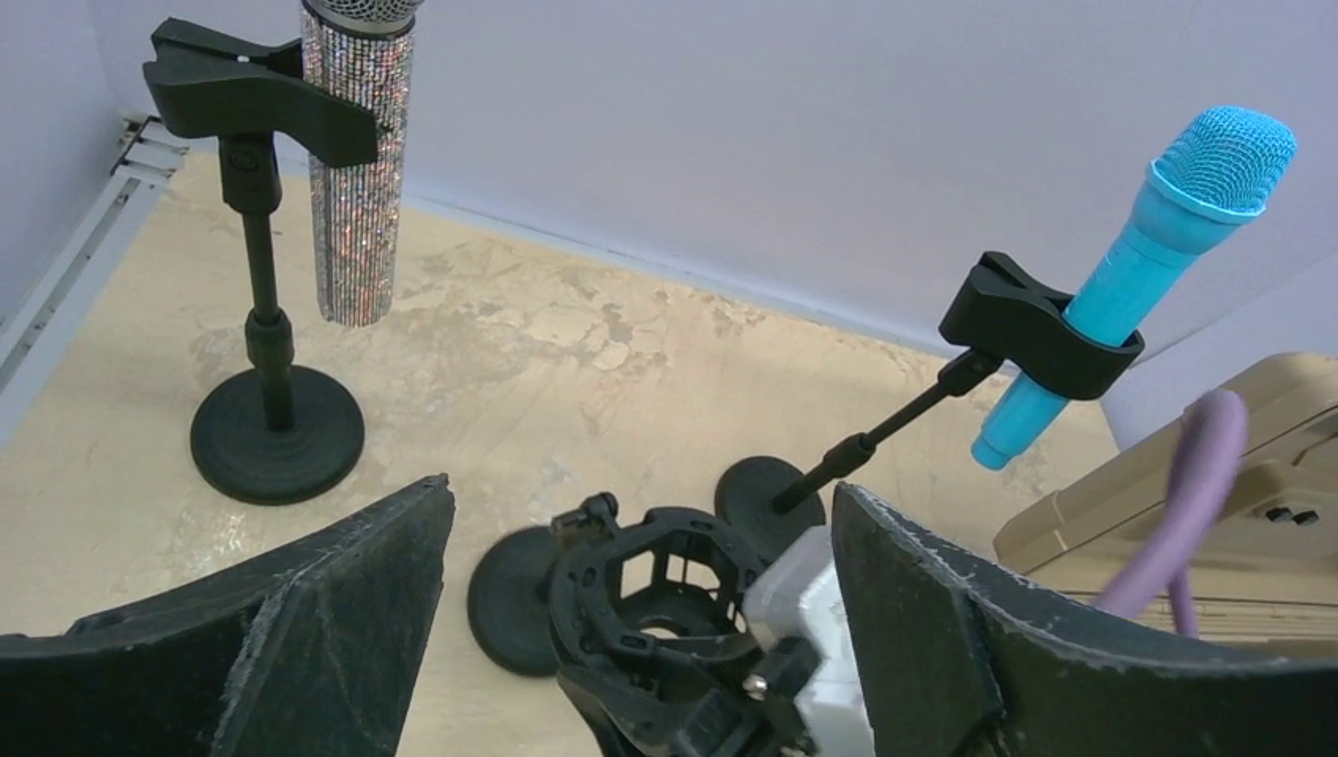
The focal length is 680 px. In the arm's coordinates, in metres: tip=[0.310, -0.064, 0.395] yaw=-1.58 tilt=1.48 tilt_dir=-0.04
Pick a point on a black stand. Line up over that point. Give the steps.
Black stand: pixel (276, 429)
Spot straight below the gripper: (450, 744)
Gap right in the image ≈ -0.158 m
Gap up in the image ≈ 0.186 m
Image right, in the arm's axes = (cos(yaw), sin(yaw)) = (cos(-1.58), sin(-1.58)) = (-0.009, -1.000)
Image up, in the arm's axes = (-sin(yaw), cos(yaw)) = (1.000, -0.009)
Move = gap right × image right + gap up × image up = -0.158 × (-0.009, -1.000) + 0.186 × (1.000, -0.009) = (0.187, 0.156) m
Goal = tip + move = (0.310, -0.064) + (0.187, 0.156) = (0.497, 0.092) m
Distance to move = √(0.187² + 0.156²) = 0.244 m
Lined up before moving (within 0.02 m)? 0.244 ≥ 0.02, so no
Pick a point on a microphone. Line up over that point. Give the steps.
Microphone: pixel (1214, 174)
Spot straight below the gripper: (450, 744)
Gap right in the image ≈ 0.239 m
Gap up in the image ≈ 0.176 m
Image right, in the arm's axes = (cos(yaw), sin(yaw)) = (cos(-1.58), sin(-1.58)) = (-0.009, -1.000)
Image up, in the arm's axes = (-sin(yaw), cos(yaw)) = (1.000, -0.009)
Move = gap right × image right + gap up × image up = 0.239 × (-0.009, -1.000) + 0.176 × (1.000, -0.009) = (0.174, -0.241) m
Goal = tip + move = (0.310, -0.064) + (0.174, -0.241) = (0.484, -0.305) m
Distance to move = √(0.174² + (-0.241)²) = 0.297 m
Lined up before moving (within 0.02 m)? 0.297 ≥ 0.02, so no
